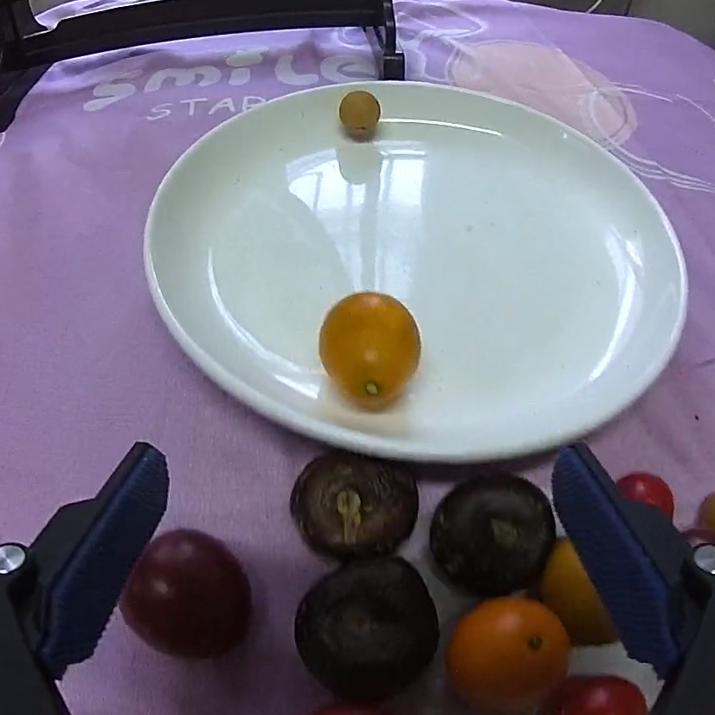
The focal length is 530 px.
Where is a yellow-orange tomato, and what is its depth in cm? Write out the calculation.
Location: (368, 338)
Endpoints: (332, 308), (406, 382)
Apparent size = sqrt((406 - 332)^2 + (382 - 308)^2) = 105 px
Real size: about 3.6 cm
Depth = focal length * real size / apparent size = 530 * 3.6 / 105 = 18.2 cm
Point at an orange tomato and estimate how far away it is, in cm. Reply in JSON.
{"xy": [507, 650], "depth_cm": 11.7}
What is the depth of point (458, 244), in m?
0.261
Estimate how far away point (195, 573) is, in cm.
13.1
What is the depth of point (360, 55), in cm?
41.6
